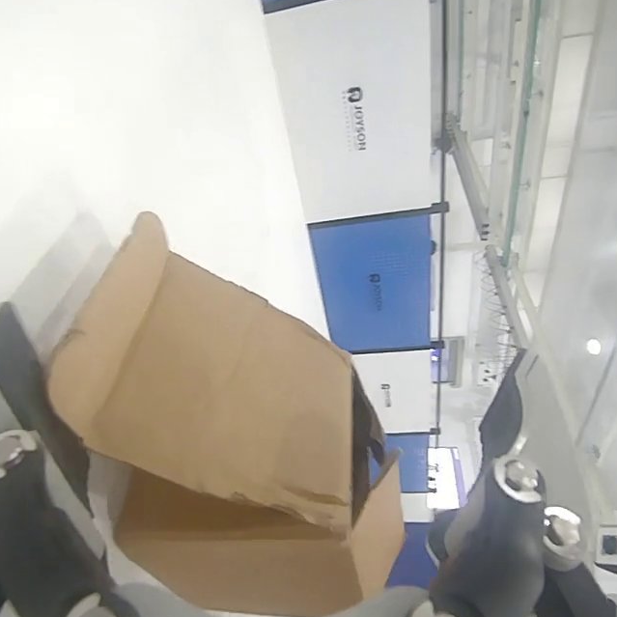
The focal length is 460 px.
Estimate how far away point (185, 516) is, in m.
0.148
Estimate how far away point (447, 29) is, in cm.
245.6
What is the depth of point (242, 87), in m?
0.359
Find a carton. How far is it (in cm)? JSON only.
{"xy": [241, 398], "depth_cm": 13.9}
